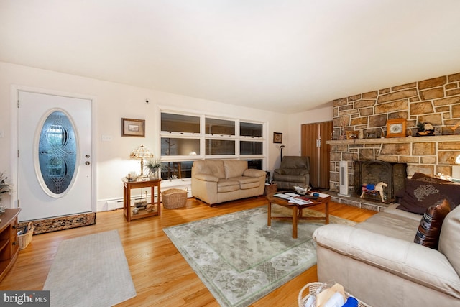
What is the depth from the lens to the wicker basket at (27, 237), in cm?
214.3
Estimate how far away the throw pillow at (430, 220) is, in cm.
118.6
